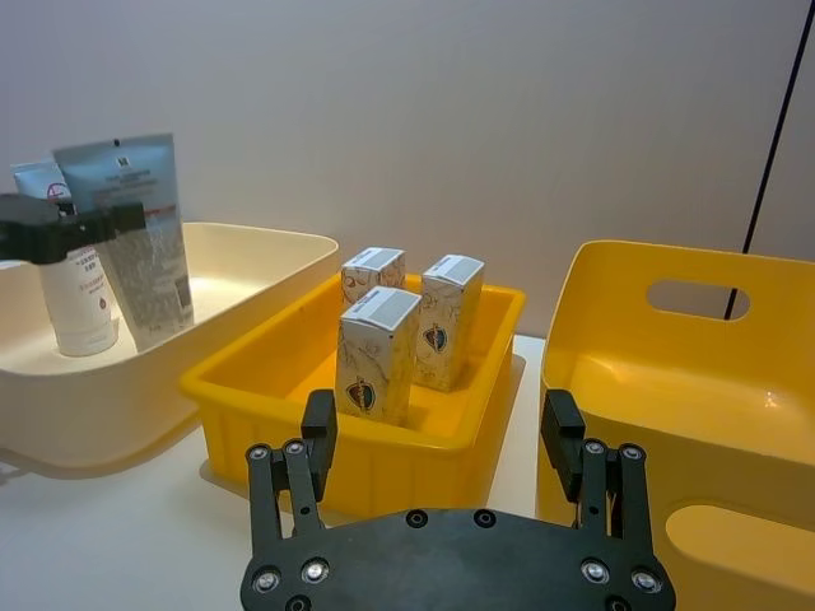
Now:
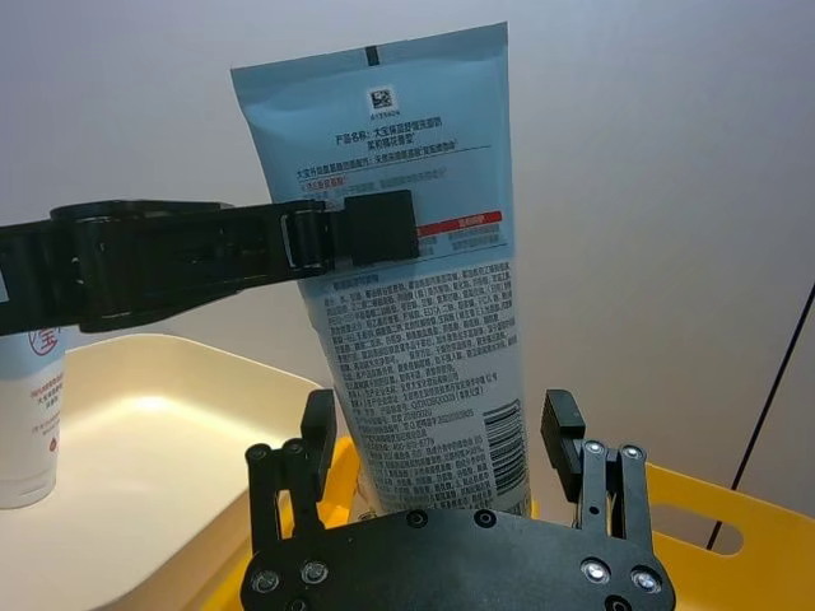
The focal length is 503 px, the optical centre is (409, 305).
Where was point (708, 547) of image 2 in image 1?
[722, 318]
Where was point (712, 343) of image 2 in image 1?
[697, 101]
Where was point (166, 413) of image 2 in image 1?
[208, 289]
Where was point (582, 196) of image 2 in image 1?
out of view
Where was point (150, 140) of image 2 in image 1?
[135, 42]
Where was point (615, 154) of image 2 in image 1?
out of view
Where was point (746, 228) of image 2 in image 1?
out of view
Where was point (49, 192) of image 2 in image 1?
[73, 118]
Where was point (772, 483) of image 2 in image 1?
[783, 241]
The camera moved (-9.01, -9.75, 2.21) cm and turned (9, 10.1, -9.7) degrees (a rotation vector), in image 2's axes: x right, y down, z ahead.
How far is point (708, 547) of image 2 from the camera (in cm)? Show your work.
In image 1: (722, 318)
Lens distortion: small
Corrected for the turn = (722, 318) rotated by (-9, -10.1, 9.7) degrees = (603, 436)
Parallax in y = 436 - 547 = -111 px
Pixels from centre = 436 - 305 = 131 px
Depth = (focal length * move down - pixels from centre * move ahead) / parallax = (503 * (-9.75) - 131 * 2.21) / (-111) = (-4904.25 - 289.51) / (-111) = -5193.76 / (-111) = 46.8 cm
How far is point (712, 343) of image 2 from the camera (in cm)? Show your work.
In image 1: (697, 101)
Lens distortion: small
Corrected for the turn = (697, 101) rotated by (-9, -10.1, 9.7) degrees = (600, 238)
Parallax in x = 600 - 712 = -112 px
Pixels from centre = 600 - 409 = 191 px
Depth = (focal length * move right - pixels from centre * move ahead) / parallax = (503 * (-9.01) - 191 * 2.21) / (-112) = (-4532.03 - 422.11) / (-112) = -4954.14 / (-112) = 44.2 cm
